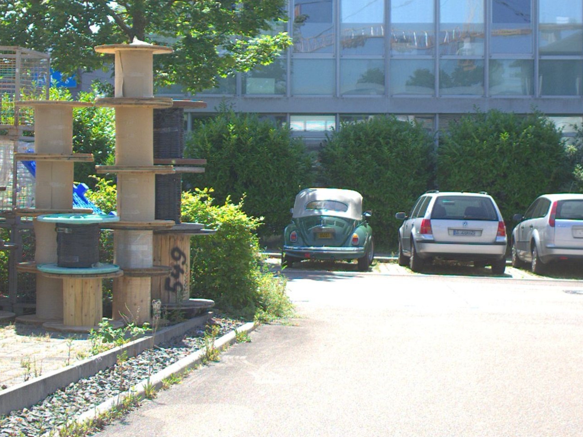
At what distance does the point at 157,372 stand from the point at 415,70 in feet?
86.3

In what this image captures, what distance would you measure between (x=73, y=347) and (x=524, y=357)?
4.20 meters

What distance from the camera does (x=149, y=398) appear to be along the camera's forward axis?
11.1m

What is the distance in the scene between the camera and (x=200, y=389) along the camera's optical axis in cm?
1233

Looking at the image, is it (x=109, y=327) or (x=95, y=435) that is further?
(x=109, y=327)

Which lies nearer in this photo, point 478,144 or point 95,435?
point 95,435

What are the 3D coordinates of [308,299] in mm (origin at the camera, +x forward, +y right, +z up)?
(21158, 231, -1097)

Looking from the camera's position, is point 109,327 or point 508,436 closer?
point 508,436

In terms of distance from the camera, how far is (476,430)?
10375 millimetres

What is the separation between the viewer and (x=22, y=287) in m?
16.6

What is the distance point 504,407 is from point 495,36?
2741 cm

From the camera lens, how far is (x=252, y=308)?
59.2 ft

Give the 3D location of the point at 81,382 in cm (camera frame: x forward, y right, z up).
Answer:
(1126, -152, -118)

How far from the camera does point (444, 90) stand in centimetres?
3800

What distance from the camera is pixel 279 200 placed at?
111 ft

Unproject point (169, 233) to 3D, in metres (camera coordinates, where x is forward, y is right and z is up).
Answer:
(15.98, -1.26, -0.16)

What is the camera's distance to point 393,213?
34587mm

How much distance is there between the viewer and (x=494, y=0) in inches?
1495

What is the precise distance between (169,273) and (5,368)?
376 centimetres

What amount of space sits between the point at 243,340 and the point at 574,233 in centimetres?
1392

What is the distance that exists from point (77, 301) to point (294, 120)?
23.7 meters

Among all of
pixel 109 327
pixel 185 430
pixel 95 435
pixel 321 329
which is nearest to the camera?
pixel 95 435

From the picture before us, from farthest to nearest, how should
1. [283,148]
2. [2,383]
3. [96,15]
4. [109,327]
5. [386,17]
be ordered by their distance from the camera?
[386,17] > [283,148] > [96,15] > [109,327] > [2,383]
